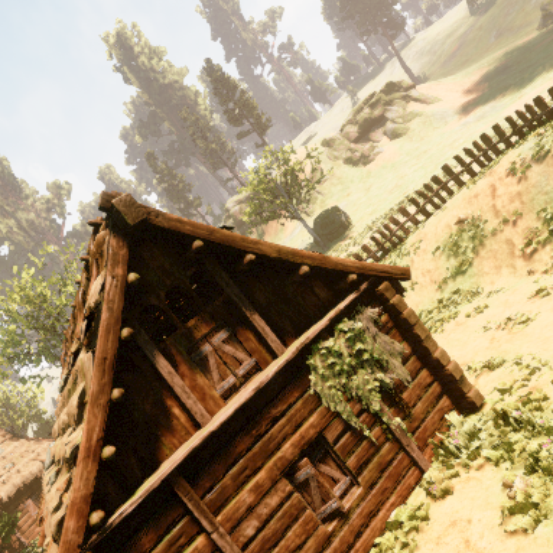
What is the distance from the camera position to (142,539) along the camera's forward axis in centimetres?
665

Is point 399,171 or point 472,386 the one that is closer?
point 472,386

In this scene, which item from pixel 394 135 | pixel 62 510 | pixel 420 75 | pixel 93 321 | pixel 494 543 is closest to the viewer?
pixel 62 510

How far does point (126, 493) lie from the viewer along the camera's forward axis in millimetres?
7058

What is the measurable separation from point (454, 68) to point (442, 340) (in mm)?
68655

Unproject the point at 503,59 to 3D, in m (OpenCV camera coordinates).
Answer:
(23.82, -22.95, 54.35)

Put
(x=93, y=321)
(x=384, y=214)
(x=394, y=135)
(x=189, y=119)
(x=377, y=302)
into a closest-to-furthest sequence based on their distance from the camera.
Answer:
(x=93, y=321)
(x=377, y=302)
(x=384, y=214)
(x=394, y=135)
(x=189, y=119)

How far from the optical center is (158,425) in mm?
7658

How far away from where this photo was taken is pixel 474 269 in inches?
711

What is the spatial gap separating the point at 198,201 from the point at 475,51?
4480cm

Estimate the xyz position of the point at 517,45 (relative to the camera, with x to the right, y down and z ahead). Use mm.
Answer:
(25801, -24924, 55593)

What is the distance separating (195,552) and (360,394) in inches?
167

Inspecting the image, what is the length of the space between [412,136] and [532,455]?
47536 millimetres

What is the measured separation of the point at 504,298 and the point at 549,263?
65.3 inches

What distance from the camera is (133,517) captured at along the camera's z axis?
669 centimetres

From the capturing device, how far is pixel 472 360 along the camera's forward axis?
12.7 meters

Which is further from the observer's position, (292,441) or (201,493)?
(292,441)

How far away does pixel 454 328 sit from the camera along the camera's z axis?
1559 centimetres

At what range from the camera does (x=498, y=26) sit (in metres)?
69.6

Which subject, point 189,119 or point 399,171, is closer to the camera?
point 399,171

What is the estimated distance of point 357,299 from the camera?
401 inches

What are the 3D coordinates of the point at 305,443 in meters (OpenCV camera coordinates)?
(0.50, 3.11, 8.43)

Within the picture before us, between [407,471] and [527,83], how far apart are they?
140 feet
